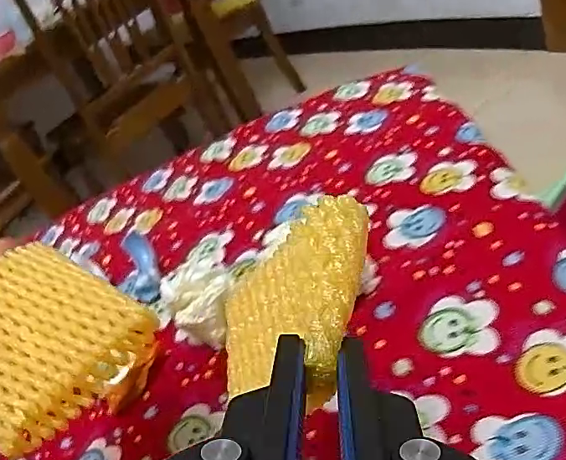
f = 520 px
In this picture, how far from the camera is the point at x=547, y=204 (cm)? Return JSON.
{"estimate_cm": 32.9}
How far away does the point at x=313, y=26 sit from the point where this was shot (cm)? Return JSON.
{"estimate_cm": 222.5}
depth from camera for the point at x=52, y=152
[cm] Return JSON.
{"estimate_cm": 141.7}
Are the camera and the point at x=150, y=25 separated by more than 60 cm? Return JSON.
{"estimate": true}
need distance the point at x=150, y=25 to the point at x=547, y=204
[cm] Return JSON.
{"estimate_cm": 129.0}
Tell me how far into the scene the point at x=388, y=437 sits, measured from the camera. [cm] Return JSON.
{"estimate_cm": 8.5}
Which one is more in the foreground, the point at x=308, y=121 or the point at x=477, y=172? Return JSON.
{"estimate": "point at x=477, y=172"}
